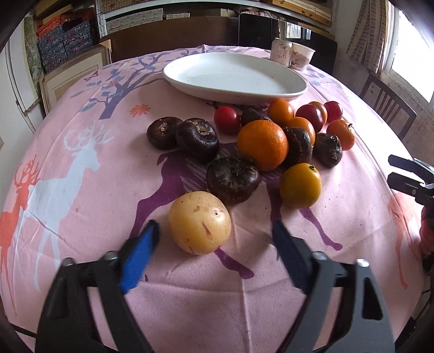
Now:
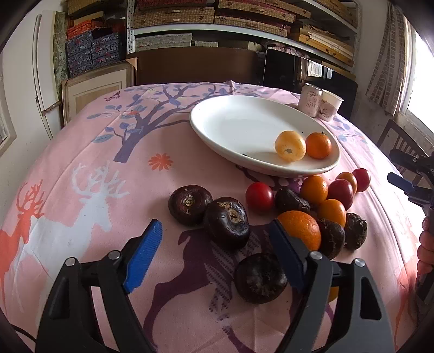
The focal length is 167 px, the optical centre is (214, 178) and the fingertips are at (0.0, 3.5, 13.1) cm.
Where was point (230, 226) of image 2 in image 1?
[198, 136]
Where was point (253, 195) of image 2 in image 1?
[220, 116]
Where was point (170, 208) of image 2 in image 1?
[148, 136]
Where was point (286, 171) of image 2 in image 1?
[250, 95]
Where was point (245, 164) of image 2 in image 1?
[212, 96]
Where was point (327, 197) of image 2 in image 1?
[294, 117]
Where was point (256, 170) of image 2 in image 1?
[222, 100]
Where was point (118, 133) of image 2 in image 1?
[101, 100]
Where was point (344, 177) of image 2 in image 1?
[312, 104]
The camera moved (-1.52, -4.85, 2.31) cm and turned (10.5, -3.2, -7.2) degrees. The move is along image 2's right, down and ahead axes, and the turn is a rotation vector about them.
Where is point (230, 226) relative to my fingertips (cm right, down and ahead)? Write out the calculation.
In image 1: (198, 136)
Lens distortion: small
Without the rotation = (198, 136) rotated by (-10.5, 3.2, 7.2) degrees = (211, 166)
Disparity in y = 166 − 226 = -60 px
Pixels from centre = 166 − 178 = -12 px
Depth = (focal length × move down − pixels from centre × move ahead) / disparity = (167 × (-4.85) − (-12) × 2.31) / (-60) = (-809.95 − (-27.72)) / (-60) = -782.23 / (-60) = 13.0 cm
Right of the camera ≈ 1.2 cm
Down from the camera ≈ 3.9 cm
From the fingertips = (right, down, depth) − fingertips = (1.2, 3.9, 13.0) − (0.0, 3.5, 13.1) = (1.2, 0.4, -0.1) cm
Between the fingers? yes
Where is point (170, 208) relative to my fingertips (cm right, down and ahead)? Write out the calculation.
In image 1: (148, 136)
Lens distortion: too large to triangulate
Depth ≈ 14.8 cm
Right of the camera = (x − centre x) × depth / focal length = (170 − 214) × 14.8 / 167 = -3.9 cm
Down from the camera = (y − centre y) × depth / focal length = (208 − 178) × 14.8 / 167 = 2.7 cm
From the fingertips = (right, down, depth) − fingertips = (-3.9, 2.7, 14.8) − (0.0, 3.5, 13.1) = (-3.9, -0.8, 1.7) cm
Between the fingers? no
